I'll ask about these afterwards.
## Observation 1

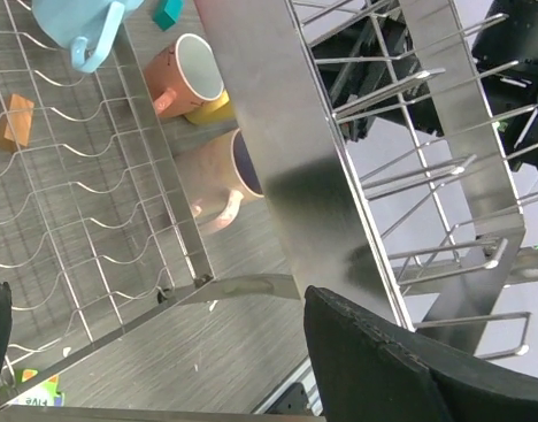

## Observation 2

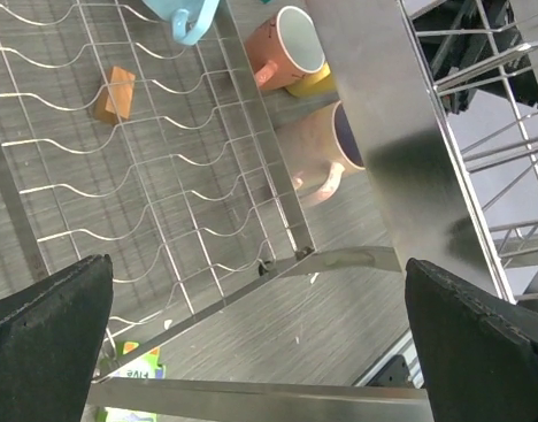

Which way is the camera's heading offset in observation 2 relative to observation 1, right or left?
Left.
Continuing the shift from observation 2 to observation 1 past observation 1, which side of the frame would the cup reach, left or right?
Left.
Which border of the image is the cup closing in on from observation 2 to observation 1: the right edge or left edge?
Left edge.
